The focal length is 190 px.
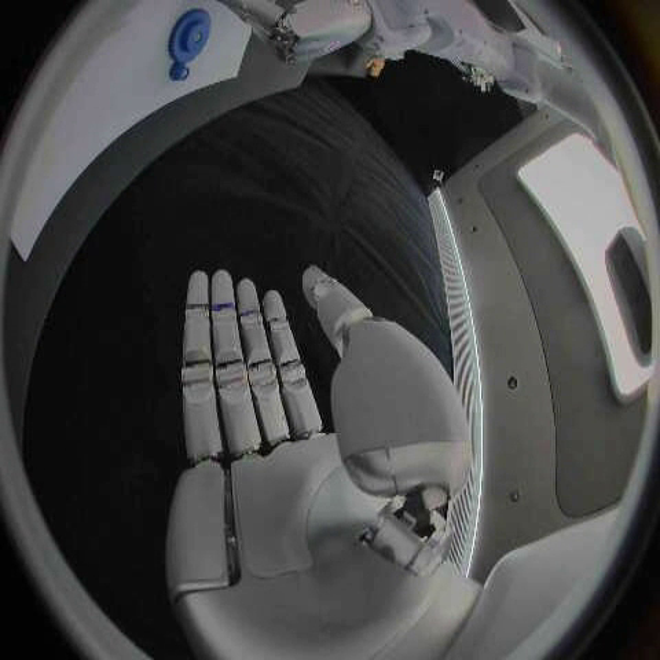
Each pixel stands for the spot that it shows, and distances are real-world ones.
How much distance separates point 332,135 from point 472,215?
6.435ft

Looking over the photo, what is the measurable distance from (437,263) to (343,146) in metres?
1.57

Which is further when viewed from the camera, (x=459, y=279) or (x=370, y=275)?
(x=459, y=279)

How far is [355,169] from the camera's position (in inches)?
52.19

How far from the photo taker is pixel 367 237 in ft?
3.82

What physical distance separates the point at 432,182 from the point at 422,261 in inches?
81.53

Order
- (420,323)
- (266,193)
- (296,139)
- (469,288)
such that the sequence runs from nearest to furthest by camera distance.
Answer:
(266,193) < (296,139) < (420,323) < (469,288)

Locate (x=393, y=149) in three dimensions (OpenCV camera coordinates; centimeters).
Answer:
(114.8, -237.4, 236.1)

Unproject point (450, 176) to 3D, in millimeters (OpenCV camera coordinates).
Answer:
(2168, -2100, 2320)

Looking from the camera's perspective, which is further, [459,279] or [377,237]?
[459,279]

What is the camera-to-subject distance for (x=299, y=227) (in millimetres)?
826

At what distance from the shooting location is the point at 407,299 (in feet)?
4.19

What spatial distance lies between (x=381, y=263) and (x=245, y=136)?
3.452 ft

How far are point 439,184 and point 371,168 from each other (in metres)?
2.07

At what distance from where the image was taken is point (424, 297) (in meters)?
1.47

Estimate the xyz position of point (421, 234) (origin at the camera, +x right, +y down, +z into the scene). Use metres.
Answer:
(1.143, -0.891, 1.887)

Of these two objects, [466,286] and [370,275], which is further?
[466,286]

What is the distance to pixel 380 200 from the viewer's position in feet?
4.73

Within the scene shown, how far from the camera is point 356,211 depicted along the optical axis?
3.828 ft

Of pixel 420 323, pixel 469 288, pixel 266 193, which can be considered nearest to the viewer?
pixel 266 193

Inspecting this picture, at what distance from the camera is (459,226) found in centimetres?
197.7

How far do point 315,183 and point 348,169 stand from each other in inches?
19.36

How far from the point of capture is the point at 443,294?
1829 millimetres
